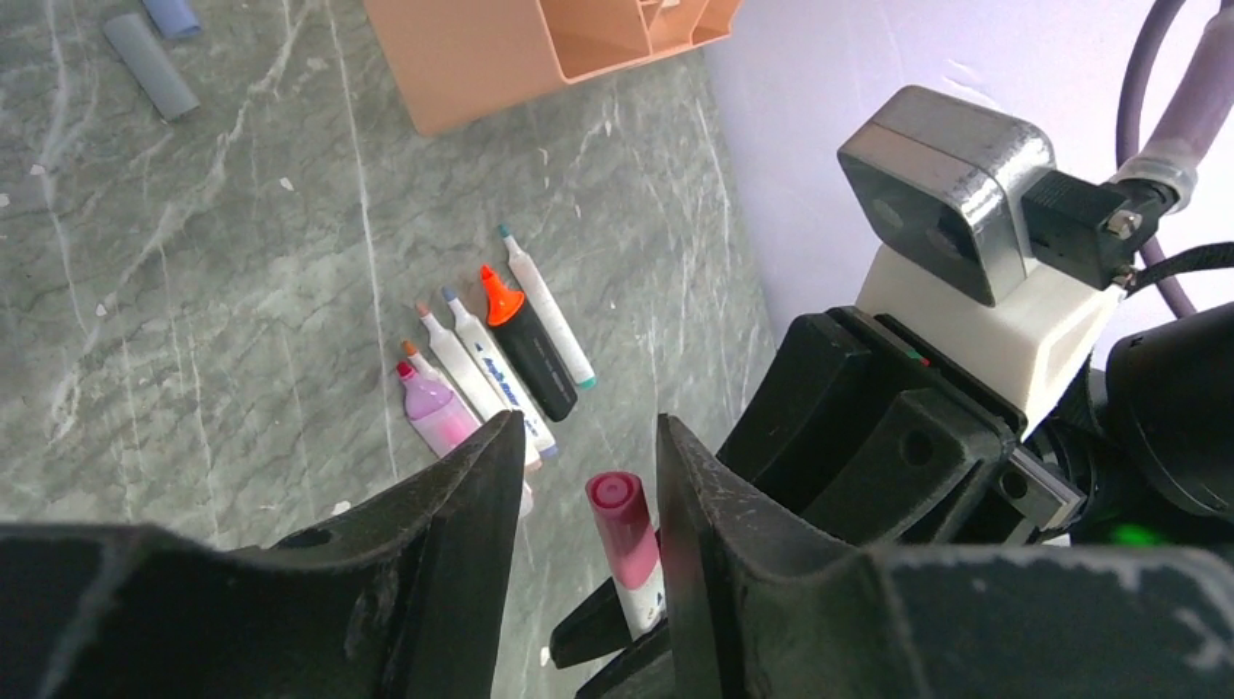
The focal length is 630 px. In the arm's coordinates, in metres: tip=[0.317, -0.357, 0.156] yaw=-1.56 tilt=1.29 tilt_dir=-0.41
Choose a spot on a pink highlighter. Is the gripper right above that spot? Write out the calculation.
Pink highlighter: pixel (614, 488)
Spot straight below the gripper: (273, 438)
Gap right in the image ≈ -0.005 m (as if seen from straight overhead; perspective puts the point's pixel right of the landing spot)
Gap up in the image ≈ -0.014 m
Image right, in the arm's axes = (cos(yaw), sin(yaw)) = (cos(-1.56), sin(-1.56)) = (0.011, -1.000)
Image up, in the arm's axes = (-sin(yaw), cos(yaw)) = (1.000, 0.011)
Move = gap right × image right + gap up × image up = -0.005 × (0.011, -1.000) + (-0.014) × (1.000, 0.011) = (-0.014, 0.005) m
New position = tip + move = (0.317, -0.357) + (-0.014, 0.005) = (0.303, -0.352) m
Length of the move = √((-0.014)² + 0.005²) = 0.015 m
Lined up (within 0.02 m)? 0.015 < 0.02, so yes
